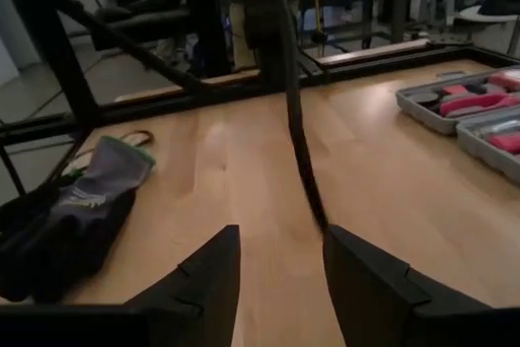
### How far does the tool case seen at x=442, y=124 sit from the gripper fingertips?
35.7 cm

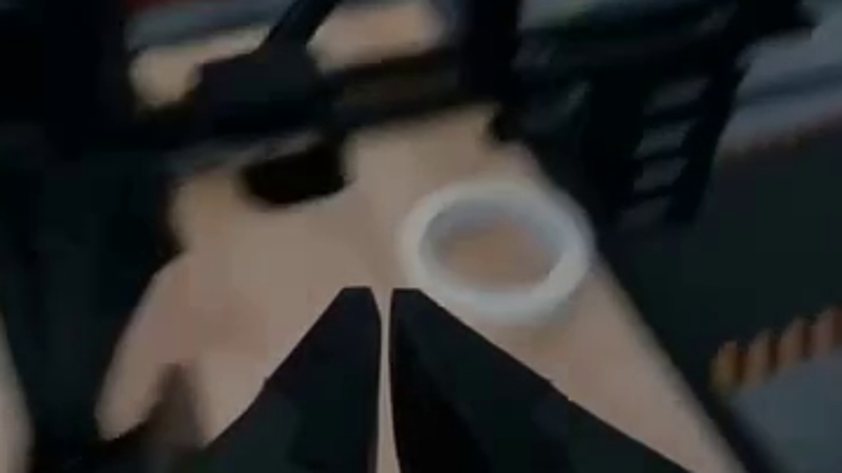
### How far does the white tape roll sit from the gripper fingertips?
40.9 cm

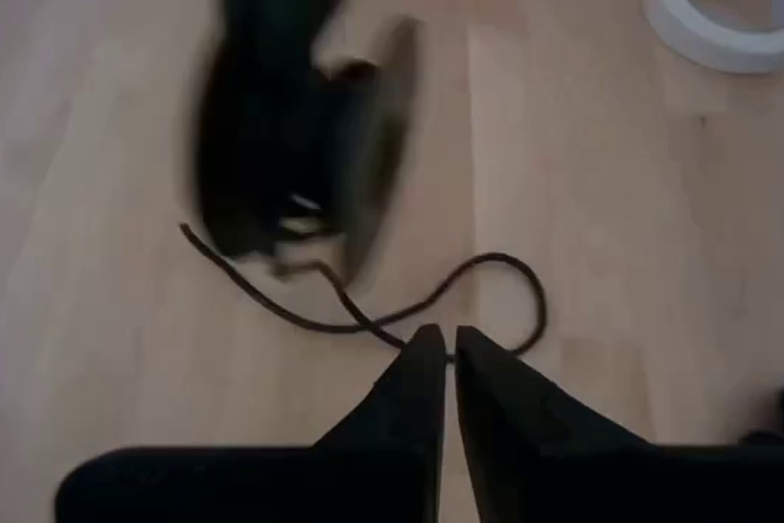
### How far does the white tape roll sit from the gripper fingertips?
32.7 cm

